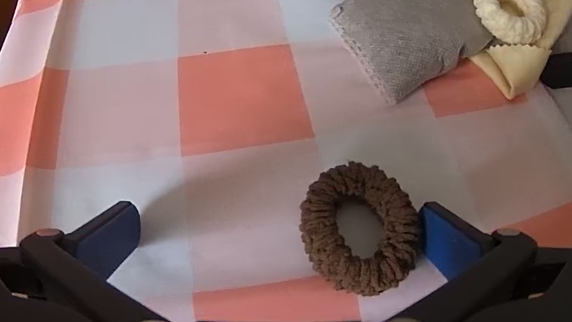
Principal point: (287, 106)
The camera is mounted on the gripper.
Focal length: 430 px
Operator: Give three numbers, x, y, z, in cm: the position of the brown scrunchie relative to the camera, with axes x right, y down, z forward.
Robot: (2.9, 5.5, 12.7)
